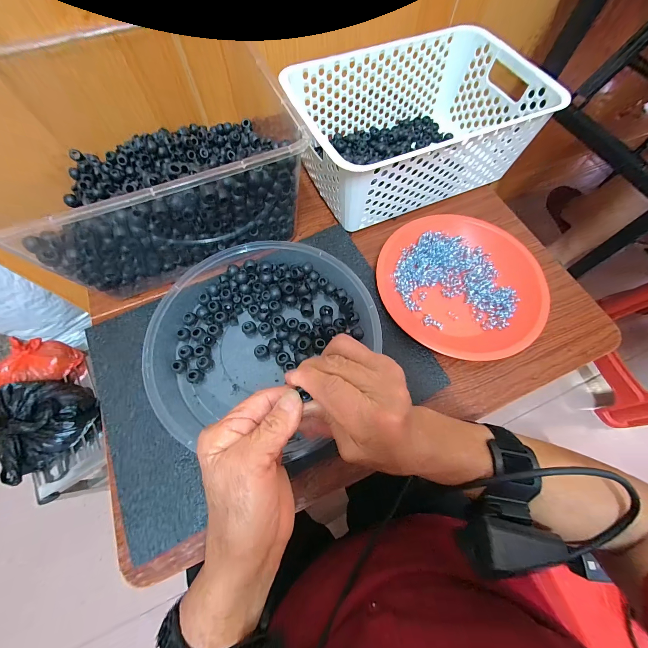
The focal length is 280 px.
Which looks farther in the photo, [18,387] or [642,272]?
[642,272]

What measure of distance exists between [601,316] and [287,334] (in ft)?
1.252

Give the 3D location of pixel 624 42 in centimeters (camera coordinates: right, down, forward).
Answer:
(52.7, -49.3, 49.4)

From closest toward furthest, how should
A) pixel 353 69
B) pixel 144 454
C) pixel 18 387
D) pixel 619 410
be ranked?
pixel 144 454 → pixel 353 69 → pixel 18 387 → pixel 619 410

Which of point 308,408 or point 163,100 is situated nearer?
point 308,408

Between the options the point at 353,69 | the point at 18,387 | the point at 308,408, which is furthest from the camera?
the point at 18,387

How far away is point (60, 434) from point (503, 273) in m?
0.802

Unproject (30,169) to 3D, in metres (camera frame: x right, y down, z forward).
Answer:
(-0.438, -0.231, 0.420)

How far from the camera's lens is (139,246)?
0.940 feet

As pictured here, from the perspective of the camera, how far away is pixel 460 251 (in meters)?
0.368

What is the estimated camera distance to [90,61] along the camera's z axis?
1.176 feet

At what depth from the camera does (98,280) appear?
1.017 feet

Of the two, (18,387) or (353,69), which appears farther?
(18,387)

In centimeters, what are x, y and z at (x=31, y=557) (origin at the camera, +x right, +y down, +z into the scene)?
(-86.5, 69.0, 83.5)

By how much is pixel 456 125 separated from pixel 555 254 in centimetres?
61.8

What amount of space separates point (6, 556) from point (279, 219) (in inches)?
48.17

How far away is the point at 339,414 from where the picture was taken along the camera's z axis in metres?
0.178

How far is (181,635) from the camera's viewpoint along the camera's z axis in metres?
0.163

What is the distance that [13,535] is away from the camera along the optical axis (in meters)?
0.792

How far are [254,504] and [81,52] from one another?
545mm

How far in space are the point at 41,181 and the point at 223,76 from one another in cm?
32.6

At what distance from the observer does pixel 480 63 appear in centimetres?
40.8

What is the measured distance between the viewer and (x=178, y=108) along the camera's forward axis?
0.439 metres
